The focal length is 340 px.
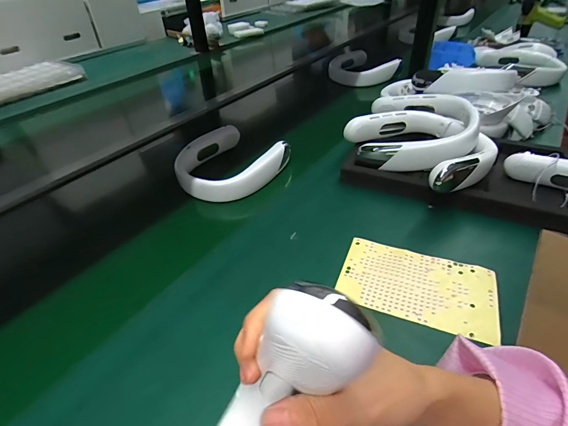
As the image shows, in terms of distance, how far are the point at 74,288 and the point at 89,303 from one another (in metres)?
0.03

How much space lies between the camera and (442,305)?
412 millimetres

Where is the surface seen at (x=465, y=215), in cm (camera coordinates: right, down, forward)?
(29.2, 0.4, 54.9)

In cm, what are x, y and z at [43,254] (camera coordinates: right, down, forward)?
(-113.7, 19.6, 161.2)

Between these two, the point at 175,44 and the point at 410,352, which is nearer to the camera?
the point at 410,352

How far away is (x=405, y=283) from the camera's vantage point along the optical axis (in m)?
0.44

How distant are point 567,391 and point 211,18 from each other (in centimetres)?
180.8

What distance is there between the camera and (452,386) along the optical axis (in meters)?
0.23

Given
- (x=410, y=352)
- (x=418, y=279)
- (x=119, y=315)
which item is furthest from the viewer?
(x=119, y=315)

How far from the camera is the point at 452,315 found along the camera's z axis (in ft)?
1.32

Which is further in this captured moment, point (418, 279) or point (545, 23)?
point (545, 23)

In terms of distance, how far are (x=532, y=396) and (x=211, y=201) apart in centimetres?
49.7

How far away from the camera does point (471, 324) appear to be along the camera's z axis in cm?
39.4

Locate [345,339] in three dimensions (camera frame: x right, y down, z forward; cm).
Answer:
(2.4, 4.9, 13.3)

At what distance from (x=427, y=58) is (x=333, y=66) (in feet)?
0.99

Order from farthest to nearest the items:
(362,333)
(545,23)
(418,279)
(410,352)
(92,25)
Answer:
(92,25) → (545,23) → (418,279) → (410,352) → (362,333)

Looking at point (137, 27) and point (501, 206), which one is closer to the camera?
point (501, 206)

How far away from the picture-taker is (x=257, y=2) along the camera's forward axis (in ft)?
6.85

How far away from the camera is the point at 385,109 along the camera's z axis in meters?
0.72

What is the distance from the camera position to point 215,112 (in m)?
1.62

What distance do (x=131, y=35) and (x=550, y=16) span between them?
5.494 feet

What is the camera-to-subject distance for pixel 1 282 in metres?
1.56

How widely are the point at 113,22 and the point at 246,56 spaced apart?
88.1 centimetres
